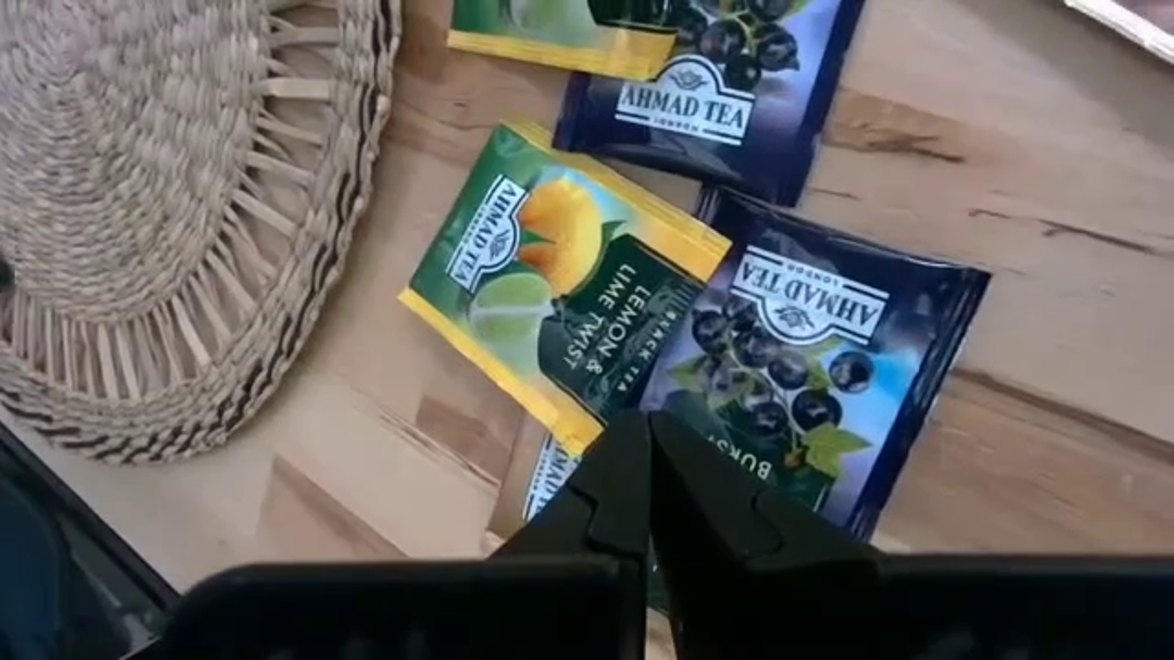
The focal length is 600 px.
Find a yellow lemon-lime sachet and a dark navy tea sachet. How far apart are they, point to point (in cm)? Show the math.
Yellow lemon-lime sachet: at (569, 264), depth ≈ 15.2 cm
Dark navy tea sachet: at (804, 363), depth ≈ 13.0 cm
Difference in the image plane ≈ 5.7 cm
Depth difference = 15.2 - 13.0 = 2.2 cm
Total distance = sqrt(difference in the image plane^2 + depth difference^2) = sqrt(5.7^2 + 2.2^2) = 6.1 cm
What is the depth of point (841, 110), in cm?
12.6
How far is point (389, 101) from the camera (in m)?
0.18
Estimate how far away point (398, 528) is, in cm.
19.4
